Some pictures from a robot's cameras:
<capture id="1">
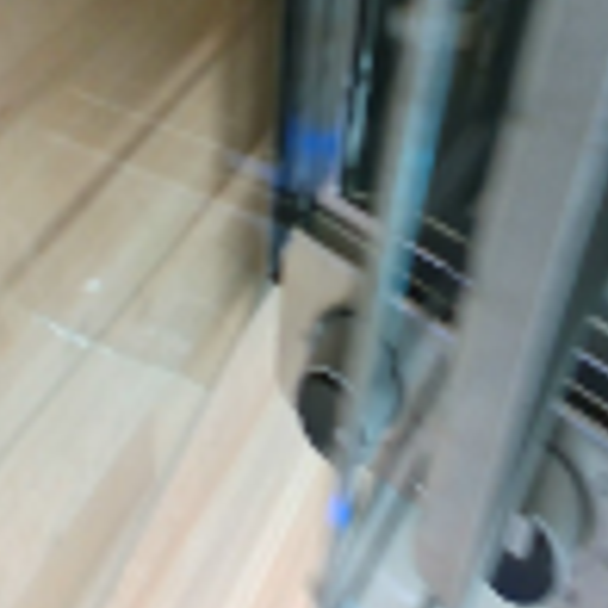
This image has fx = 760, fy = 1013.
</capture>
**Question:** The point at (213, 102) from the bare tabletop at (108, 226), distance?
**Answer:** 2 in

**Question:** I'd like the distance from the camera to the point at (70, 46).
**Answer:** 7 in

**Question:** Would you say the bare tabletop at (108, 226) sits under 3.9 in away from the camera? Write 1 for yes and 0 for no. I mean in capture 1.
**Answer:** 0

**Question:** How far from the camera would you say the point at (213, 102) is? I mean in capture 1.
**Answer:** 9 in

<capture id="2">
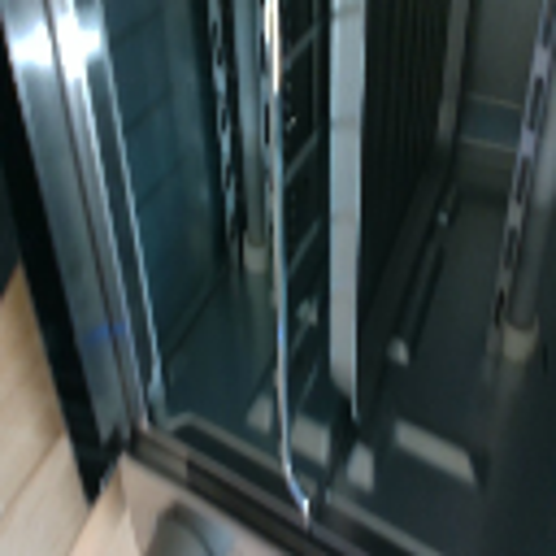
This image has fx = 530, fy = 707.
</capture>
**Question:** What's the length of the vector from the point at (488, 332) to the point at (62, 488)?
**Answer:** 8 in

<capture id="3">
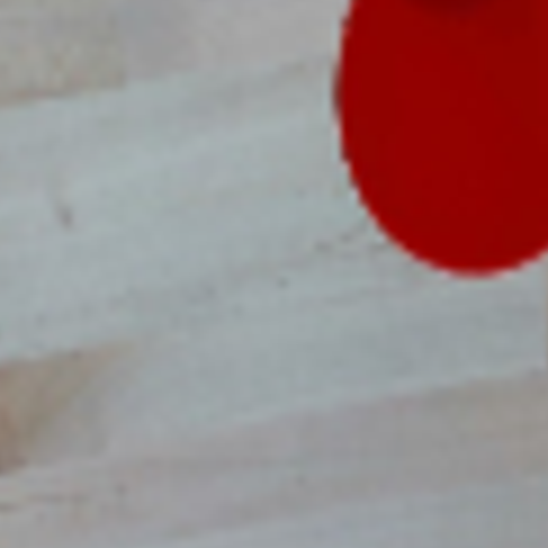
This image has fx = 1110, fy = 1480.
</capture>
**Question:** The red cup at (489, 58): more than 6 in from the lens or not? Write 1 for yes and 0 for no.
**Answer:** 1

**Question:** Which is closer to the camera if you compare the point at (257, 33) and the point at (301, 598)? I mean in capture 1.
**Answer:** the point at (257, 33)

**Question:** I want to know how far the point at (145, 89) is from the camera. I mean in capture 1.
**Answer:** 8 in

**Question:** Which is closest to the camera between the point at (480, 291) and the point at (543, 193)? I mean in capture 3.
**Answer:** the point at (543, 193)

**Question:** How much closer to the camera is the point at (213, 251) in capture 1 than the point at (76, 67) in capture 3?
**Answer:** 3 in

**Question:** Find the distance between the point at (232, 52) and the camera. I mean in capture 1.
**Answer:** 9 in

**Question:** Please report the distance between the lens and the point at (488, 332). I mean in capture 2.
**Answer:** 10 in

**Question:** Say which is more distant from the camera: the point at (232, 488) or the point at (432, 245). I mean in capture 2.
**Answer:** the point at (432, 245)

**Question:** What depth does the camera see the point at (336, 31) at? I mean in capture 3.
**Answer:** 14 in

